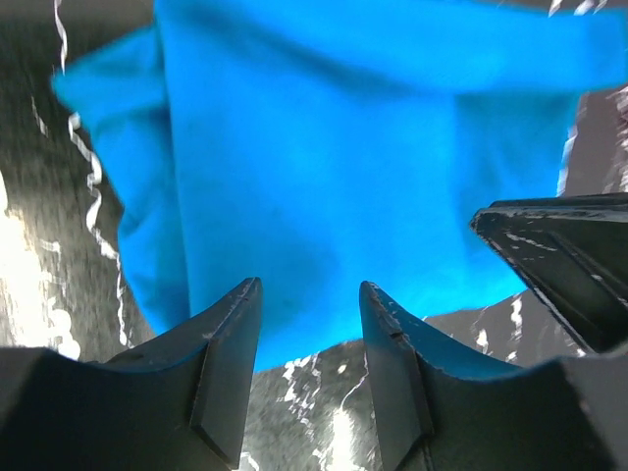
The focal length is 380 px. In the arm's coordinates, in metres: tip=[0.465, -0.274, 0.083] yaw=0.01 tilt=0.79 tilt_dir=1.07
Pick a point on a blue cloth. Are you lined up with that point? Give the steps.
Blue cloth: pixel (312, 146)
Going straight down, the gripper lands at: (298, 280)
Error right in the picture: about 0.008 m
Error up in the picture: about 0.054 m
Picture right, in the arm's axes = (cos(yaw), sin(yaw)) = (cos(0.01), sin(0.01)) = (1.000, 0.010)
Picture up, in the arm's axes = (-sin(yaw), cos(yaw)) = (-0.010, 1.000)
Move = error right * picture right + error up * picture up = 0.008 * (1.000, 0.010) + 0.054 * (-0.010, 1.000) = (0.007, 0.054) m
New position = tip + move = (0.465, -0.274) + (0.007, 0.054) = (0.472, -0.220) m
Distance to move = sqrt(0.007^2 + 0.054^2) = 0.054 m
Lined up (within 0.02 m)? 0.054 >= 0.02, so no
